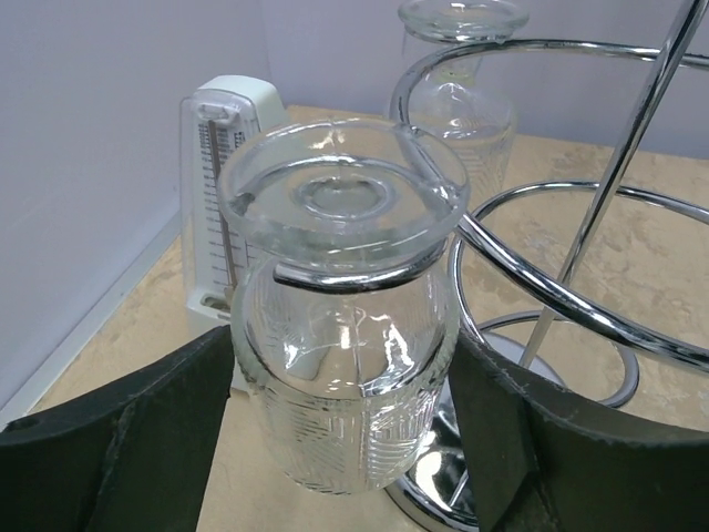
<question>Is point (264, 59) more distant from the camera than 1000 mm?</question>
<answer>no</answer>
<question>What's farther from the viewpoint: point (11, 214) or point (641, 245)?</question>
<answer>point (641, 245)</answer>
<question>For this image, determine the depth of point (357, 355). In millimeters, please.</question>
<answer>107 mm</answer>
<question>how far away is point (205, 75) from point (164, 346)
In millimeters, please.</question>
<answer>330 mm</answer>
